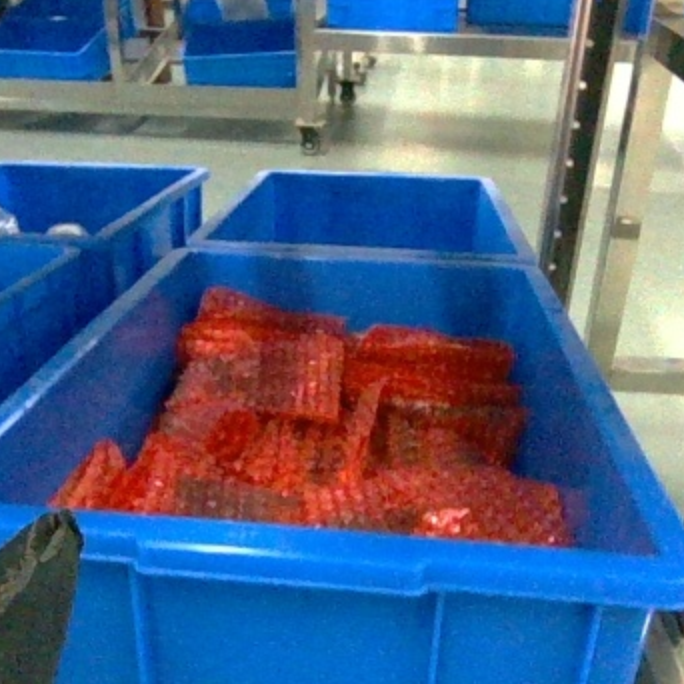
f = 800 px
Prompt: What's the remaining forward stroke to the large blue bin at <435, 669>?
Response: 0.164 m

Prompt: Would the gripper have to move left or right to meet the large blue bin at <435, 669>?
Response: Right

